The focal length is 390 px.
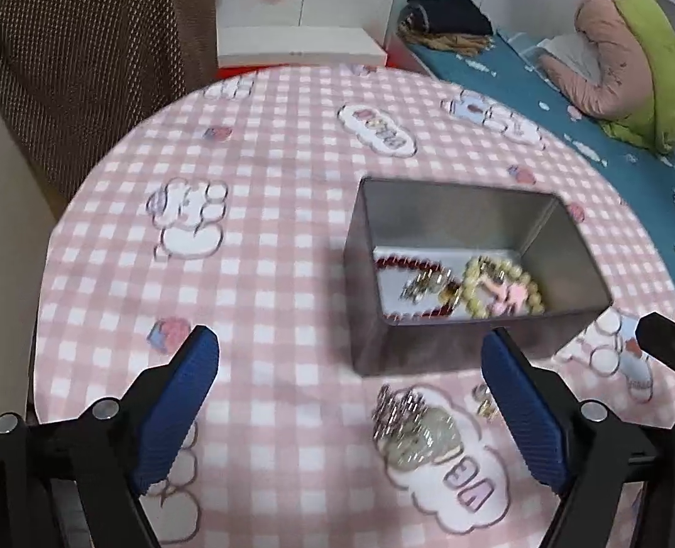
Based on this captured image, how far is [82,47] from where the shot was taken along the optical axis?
54.2 centimetres

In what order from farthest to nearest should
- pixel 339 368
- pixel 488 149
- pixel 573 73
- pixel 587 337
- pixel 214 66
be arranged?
pixel 573 73 → pixel 214 66 → pixel 488 149 → pixel 587 337 → pixel 339 368

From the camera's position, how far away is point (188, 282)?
0.235 meters

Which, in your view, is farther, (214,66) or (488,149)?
(214,66)

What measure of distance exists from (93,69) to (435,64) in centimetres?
104.6

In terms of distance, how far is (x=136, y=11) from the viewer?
51.4cm

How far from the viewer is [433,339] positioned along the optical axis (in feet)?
0.586

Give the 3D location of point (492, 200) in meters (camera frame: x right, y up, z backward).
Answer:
(0.101, 0.046, -0.235)

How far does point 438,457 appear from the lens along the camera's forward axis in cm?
19.2

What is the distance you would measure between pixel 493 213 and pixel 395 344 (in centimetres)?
12.7

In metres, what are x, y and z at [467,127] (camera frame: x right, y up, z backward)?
(0.146, 0.162, -0.392)

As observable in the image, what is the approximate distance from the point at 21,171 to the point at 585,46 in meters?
1.965

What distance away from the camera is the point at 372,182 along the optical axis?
8.50 inches

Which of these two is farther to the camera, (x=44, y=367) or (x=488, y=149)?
(x=488, y=149)

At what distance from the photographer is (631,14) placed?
2.888 feet

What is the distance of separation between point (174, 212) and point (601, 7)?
1.653 m

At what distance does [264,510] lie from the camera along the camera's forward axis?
16.5 centimetres
